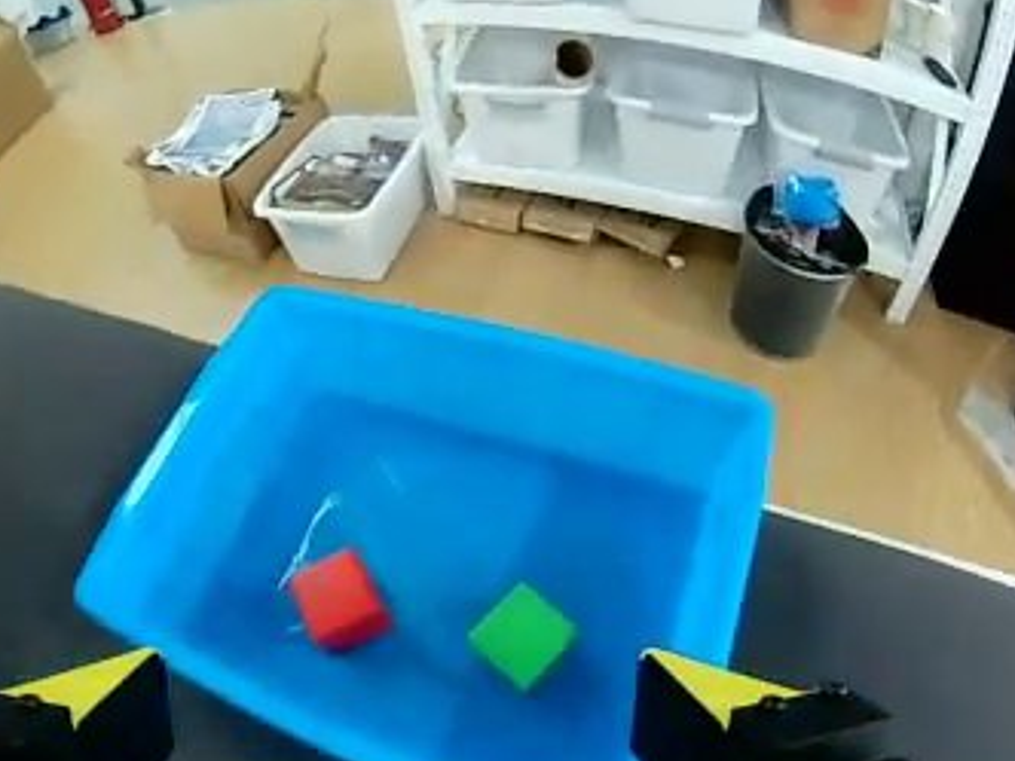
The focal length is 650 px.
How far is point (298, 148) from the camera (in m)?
1.48
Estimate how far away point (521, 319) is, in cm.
130.7
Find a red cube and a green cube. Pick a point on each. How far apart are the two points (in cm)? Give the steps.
Red cube: pixel (337, 600), depth ≈ 24.3 cm
Green cube: pixel (521, 637), depth ≈ 23.0 cm
Difference in the image plane ≈ 7.0 cm
Depth difference = 24.3 - 23.0 = 1.3 cm
Distance = √(difference in the image plane² + depth difference²) = √(7.0² + 1.3²) = 7.1 cm
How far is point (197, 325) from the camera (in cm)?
144.4
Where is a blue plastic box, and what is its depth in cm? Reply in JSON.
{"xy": [481, 456], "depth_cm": 30.0}
